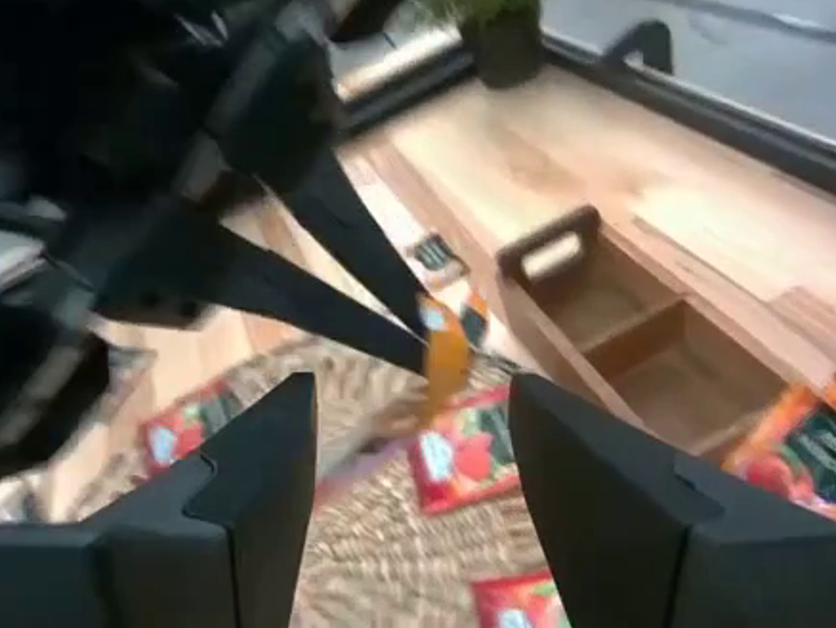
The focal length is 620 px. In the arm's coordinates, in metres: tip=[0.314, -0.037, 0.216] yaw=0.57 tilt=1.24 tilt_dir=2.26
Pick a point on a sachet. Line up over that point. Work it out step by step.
Sachet: pixel (443, 354)
Going straight down, the gripper lands: below the image
Gap right in the image ≈ 0.004 m
Gap up in the image ≈ 0.020 m
Image right, in the arm's axes = (cos(yaw), sin(yaw)) = (cos(0.57), sin(0.57)) = (0.842, 0.540)
Image up, in the arm's axes = (-sin(yaw), cos(yaw)) = (-0.540, 0.842)
Move = gap right · image right + gap up · image up = 0.004 · (0.842, 0.540) + 0.020 · (-0.540, 0.842) = (-0.007, 0.019) m
New position = tip + move = (0.314, -0.037) + (-0.007, 0.019) = (0.307, -0.018) m
Length of the move = √((-0.007)² + 0.019²) = 0.02025 m
Lined up before moving (within 0.02 m)? 0.02025 ≥ 0.02, so no
